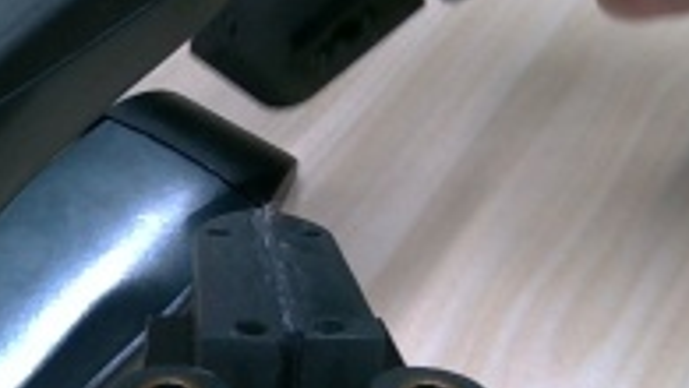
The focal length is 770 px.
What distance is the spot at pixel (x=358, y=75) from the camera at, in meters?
about 0.219 m
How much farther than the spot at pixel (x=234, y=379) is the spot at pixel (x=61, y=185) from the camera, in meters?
about 0.082 m
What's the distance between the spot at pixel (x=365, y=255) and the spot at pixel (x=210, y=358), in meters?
about 0.105 m
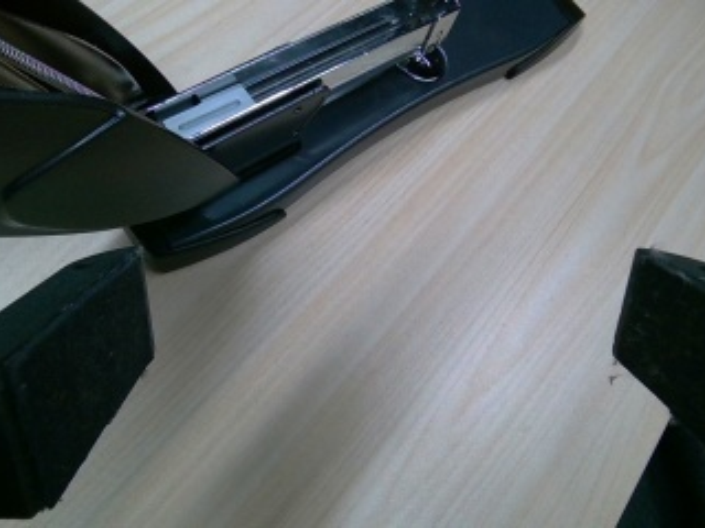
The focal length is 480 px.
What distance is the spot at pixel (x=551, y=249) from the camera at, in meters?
about 0.199 m
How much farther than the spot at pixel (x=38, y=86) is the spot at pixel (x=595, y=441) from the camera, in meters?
about 0.080 m
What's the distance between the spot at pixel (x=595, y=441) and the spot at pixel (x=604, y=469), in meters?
about 0.010 m
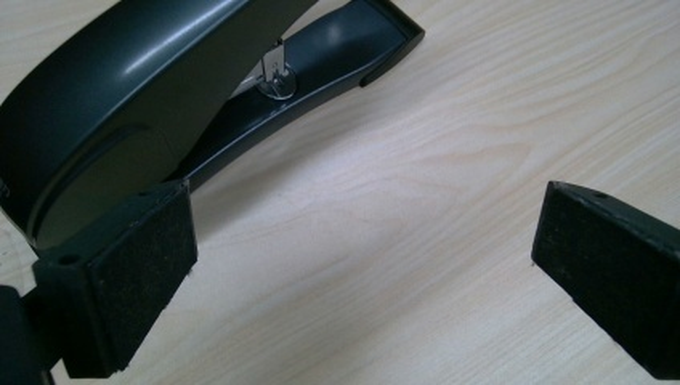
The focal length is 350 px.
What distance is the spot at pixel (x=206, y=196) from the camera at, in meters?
about 0.175 m
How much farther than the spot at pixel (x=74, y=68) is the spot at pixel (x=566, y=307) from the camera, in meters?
about 0.064 m
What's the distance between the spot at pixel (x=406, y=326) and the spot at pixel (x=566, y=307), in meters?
about 0.083 m
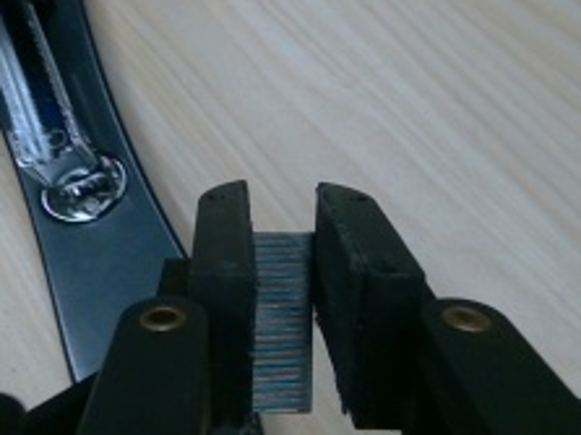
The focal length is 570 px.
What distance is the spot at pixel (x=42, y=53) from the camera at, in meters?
about 0.170 m
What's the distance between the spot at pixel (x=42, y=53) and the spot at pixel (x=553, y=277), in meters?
about 0.178 m
